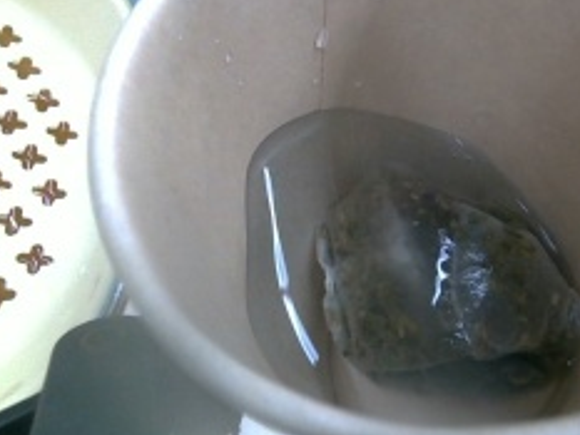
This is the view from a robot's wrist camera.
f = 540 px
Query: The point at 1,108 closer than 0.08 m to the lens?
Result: no
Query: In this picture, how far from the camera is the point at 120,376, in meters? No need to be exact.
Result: 0.07 m
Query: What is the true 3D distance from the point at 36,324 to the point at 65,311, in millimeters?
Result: 7 mm
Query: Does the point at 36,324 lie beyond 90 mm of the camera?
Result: yes
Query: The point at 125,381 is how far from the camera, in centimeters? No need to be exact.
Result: 7 cm
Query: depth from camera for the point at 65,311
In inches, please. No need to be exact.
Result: 6 in
